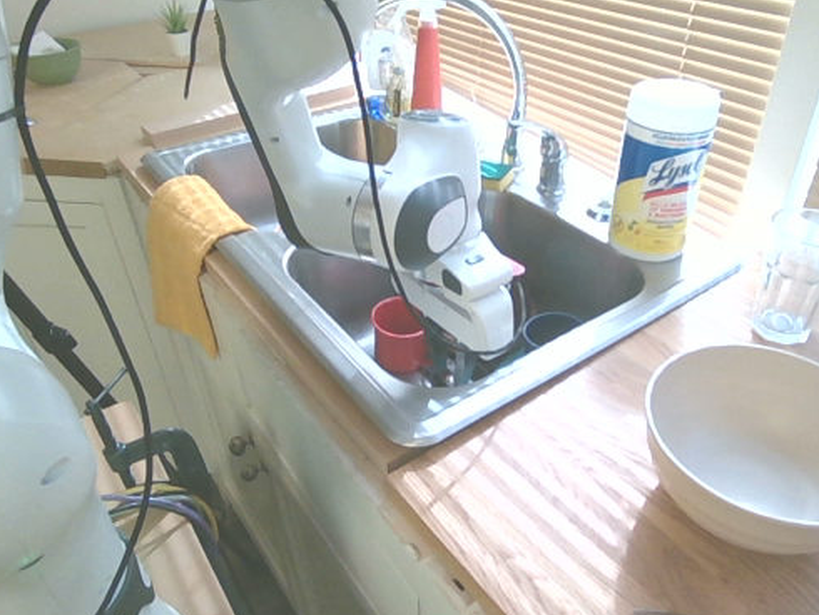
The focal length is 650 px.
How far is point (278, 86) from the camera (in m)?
0.475
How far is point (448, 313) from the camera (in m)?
0.754
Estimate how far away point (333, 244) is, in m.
0.628
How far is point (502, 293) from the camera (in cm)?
70.0
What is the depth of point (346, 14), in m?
0.425
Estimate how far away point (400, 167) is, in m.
0.602
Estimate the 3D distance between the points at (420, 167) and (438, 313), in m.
0.220
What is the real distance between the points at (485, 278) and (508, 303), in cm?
4.4
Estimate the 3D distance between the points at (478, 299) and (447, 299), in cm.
6.9
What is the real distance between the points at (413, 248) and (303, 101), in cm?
16.2
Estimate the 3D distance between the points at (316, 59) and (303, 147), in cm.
16.9
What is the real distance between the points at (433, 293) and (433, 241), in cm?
16.9
